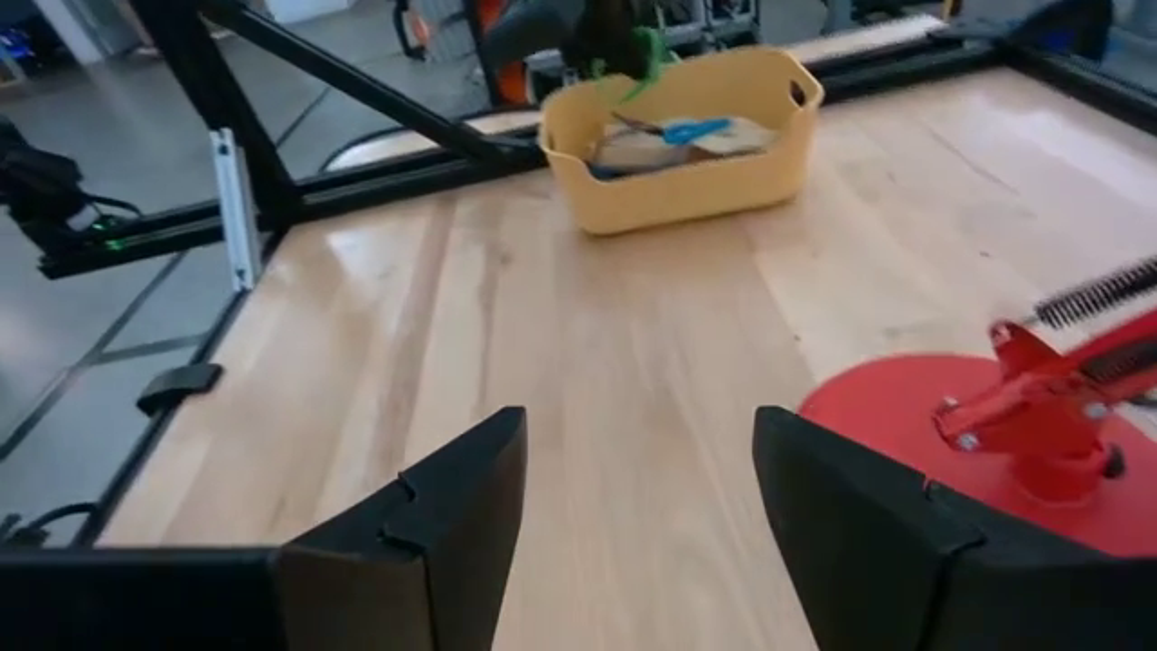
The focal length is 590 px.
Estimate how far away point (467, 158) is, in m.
0.585
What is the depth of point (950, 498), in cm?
6.9
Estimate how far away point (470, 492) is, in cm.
7.2
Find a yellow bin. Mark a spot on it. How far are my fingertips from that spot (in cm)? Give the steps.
Where the fingertips would meet: pixel (637, 429), depth ≈ 10.9 cm
Yellow bin: pixel (725, 84), depth ≈ 50.9 cm
Ahead = object depth − fingertip depth = 50.9 − 10.9 = 40.0 cm
Right of the fingertips ≈ 11.6 cm
Down from the fingertips ≈ -23.1 cm
Distance = √(ahead² + right² + down²) = √(40.0² + 11.6² + (-23.1)²) = 47.6 cm
